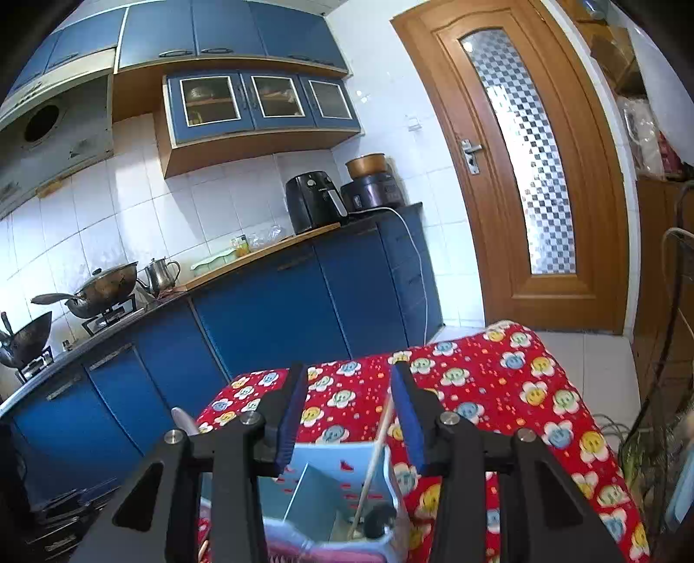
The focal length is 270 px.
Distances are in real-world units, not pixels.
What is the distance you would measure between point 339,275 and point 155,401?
788 mm

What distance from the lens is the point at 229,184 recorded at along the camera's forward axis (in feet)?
3.866

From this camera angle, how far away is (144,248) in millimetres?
911

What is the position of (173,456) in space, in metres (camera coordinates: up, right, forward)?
(-0.044, -0.050, 0.054)

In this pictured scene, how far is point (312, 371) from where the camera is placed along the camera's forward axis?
18.35 inches

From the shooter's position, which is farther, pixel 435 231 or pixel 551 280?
pixel 435 231

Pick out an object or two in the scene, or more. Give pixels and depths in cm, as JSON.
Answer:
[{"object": "chopstick", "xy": [369, 472], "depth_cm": 14.9}]

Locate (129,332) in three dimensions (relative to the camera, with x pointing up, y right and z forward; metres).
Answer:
(-0.083, -0.573, 0.521)

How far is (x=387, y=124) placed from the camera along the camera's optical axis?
128.6 centimetres

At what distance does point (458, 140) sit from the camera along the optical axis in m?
1.064

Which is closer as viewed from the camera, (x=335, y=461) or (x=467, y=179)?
(x=335, y=461)

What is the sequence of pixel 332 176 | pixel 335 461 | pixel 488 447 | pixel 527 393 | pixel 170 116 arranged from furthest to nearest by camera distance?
pixel 332 176 > pixel 170 116 > pixel 527 393 > pixel 335 461 > pixel 488 447

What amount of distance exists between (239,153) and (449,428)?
140.5 centimetres

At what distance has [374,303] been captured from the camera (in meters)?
1.177

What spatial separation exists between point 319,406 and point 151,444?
0.615 meters

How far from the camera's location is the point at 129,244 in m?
0.857

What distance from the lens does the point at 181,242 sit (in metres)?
1.038

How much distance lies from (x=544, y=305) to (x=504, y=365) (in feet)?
3.717
